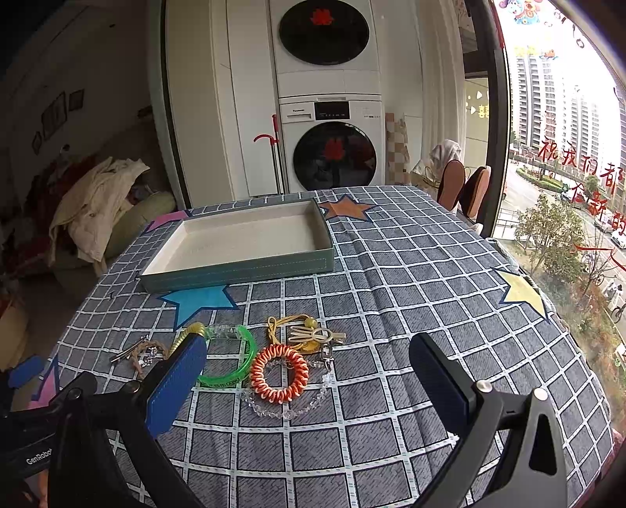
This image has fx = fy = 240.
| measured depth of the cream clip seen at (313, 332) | 23.2 cm |
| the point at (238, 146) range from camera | 128.3 cm |
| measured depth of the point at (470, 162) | 117.7 cm |
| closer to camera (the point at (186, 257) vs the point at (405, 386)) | the point at (405, 386) |
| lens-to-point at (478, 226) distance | 95.7 cm |
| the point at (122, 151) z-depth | 116.9 cm |
